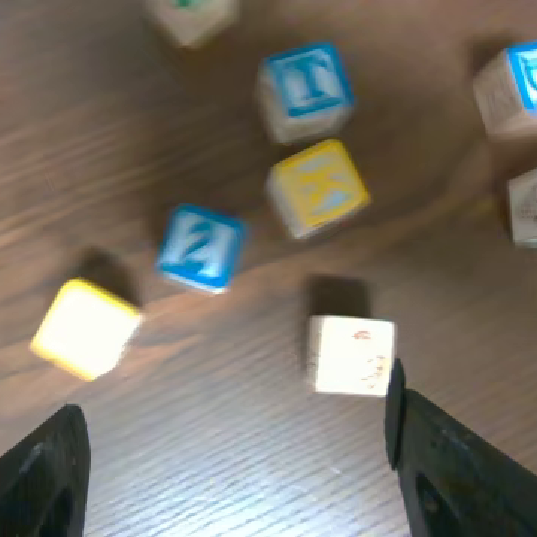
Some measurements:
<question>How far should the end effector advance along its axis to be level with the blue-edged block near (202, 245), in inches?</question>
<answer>4.4 inches.</answer>
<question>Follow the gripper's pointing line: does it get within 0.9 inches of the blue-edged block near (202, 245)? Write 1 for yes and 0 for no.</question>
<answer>1</answer>
